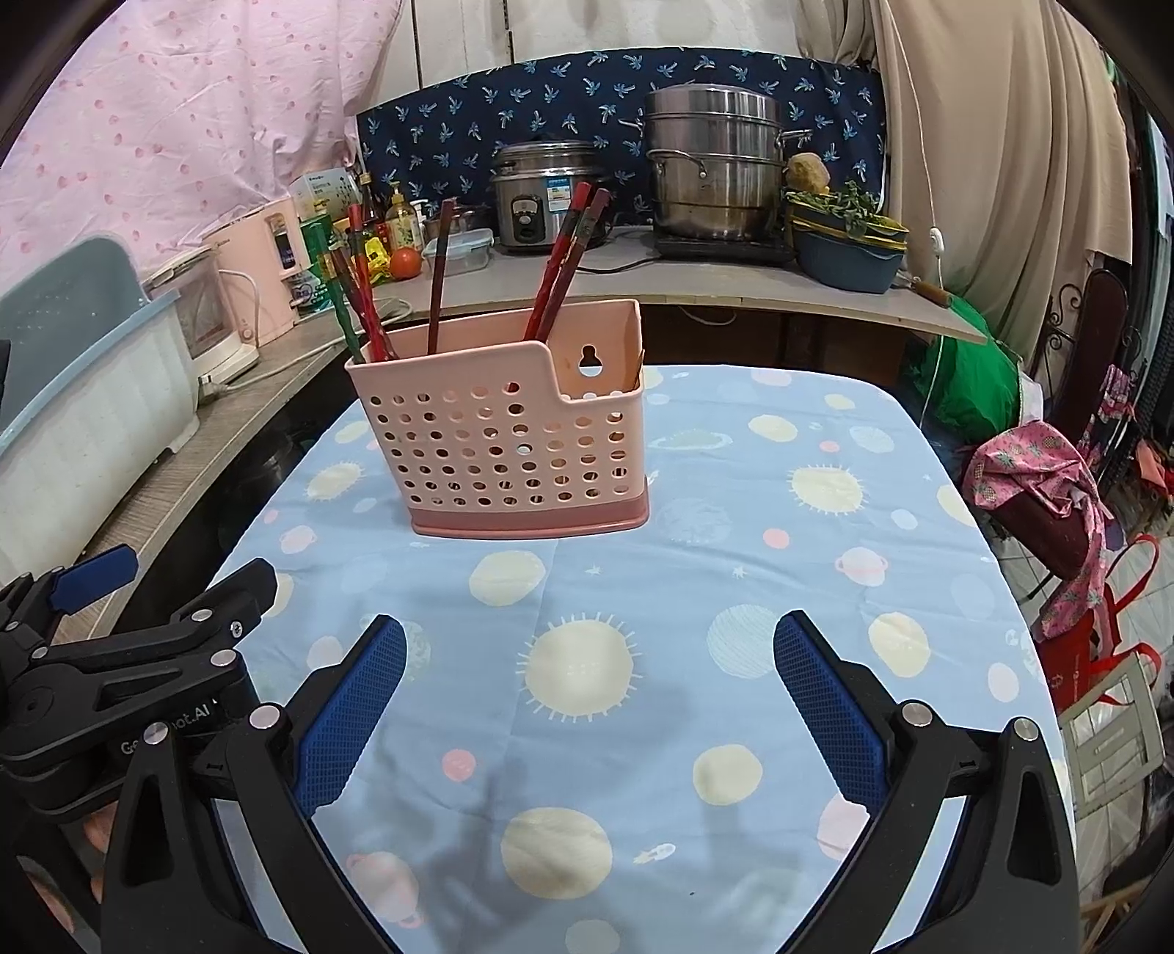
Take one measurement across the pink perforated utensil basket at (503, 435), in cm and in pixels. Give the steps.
Real span: about 16.1 cm
Edges: (489, 314), (515, 538)
Span in the image = sqrt((515 - 489)^2 + (538 - 314)^2) = 226 px
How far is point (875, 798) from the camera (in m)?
0.054
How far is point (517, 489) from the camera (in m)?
0.304
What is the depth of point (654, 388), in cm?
47.7
